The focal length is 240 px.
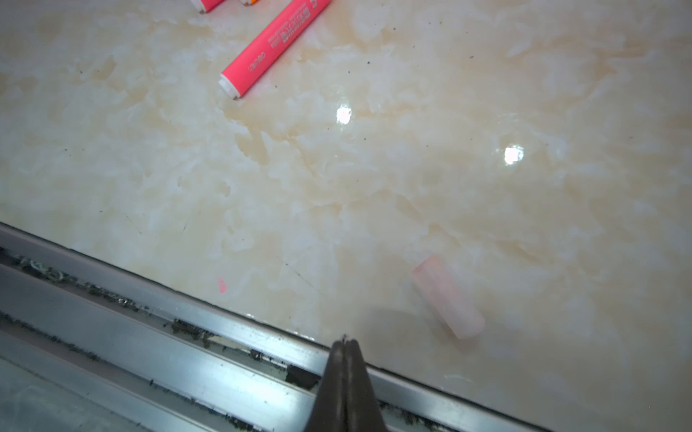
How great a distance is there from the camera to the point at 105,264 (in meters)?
0.145

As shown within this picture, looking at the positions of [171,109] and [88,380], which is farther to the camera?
[171,109]

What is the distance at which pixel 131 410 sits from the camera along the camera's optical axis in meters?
0.125

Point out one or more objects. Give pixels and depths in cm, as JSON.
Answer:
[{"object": "metal rail", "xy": [150, 328], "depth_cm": 13.5}]

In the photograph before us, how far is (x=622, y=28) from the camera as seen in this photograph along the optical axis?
0.151 m

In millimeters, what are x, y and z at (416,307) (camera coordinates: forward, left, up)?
(126, -38, -44)

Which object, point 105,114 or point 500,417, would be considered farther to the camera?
point 105,114

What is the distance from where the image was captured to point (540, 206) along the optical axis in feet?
0.432

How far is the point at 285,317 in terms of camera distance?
0.130 m

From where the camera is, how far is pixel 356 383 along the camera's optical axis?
0.232ft

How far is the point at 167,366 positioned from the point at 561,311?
20.5 cm

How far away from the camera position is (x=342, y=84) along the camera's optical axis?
0.523 ft

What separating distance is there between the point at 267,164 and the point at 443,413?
155mm

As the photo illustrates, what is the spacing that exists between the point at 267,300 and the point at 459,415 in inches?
4.26

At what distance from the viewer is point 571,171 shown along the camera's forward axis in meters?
0.135

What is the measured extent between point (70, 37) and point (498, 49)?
0.317 m

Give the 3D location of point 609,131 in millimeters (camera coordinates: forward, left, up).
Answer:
(138, -151, 46)

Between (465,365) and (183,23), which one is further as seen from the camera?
(183,23)
